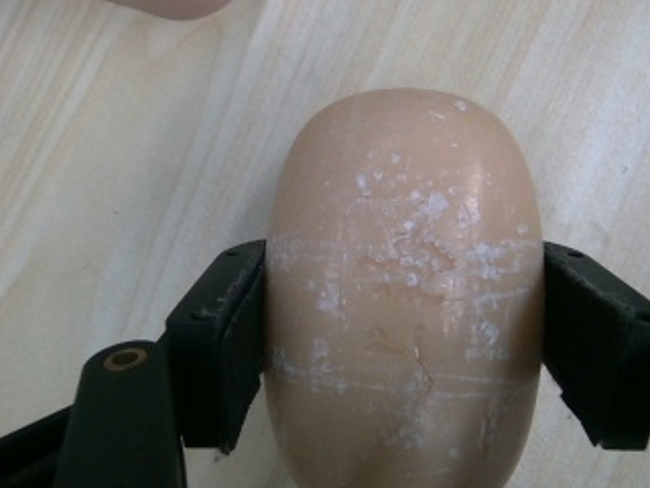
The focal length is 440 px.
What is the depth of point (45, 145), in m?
0.131
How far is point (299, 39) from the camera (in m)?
0.129
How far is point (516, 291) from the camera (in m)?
0.079
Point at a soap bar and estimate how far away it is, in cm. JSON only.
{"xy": [405, 238], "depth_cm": 7.5}
